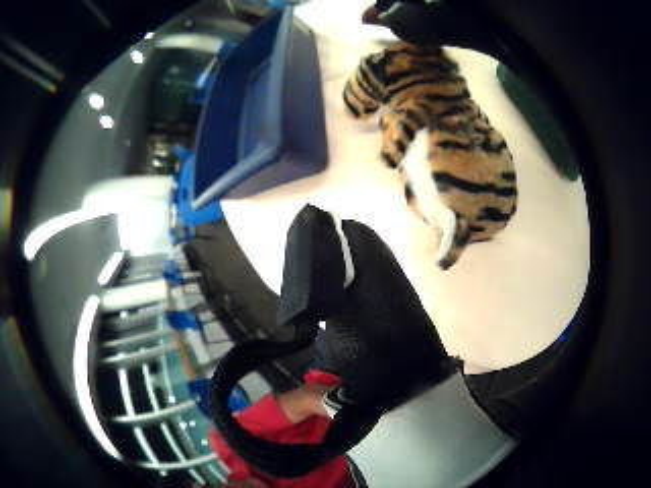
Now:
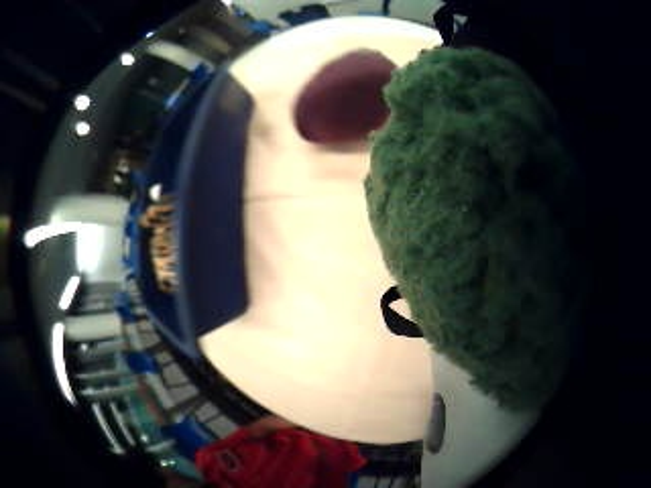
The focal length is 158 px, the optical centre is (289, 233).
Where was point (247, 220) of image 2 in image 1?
[321, 95]
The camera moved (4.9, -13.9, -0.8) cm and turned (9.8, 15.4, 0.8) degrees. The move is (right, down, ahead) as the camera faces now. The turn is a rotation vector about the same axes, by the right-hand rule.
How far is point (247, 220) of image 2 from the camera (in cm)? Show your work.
Same point in image 1: (321, 95)
Lens distortion: too large to triangulate
Depth by eye ≈ 21.0 cm
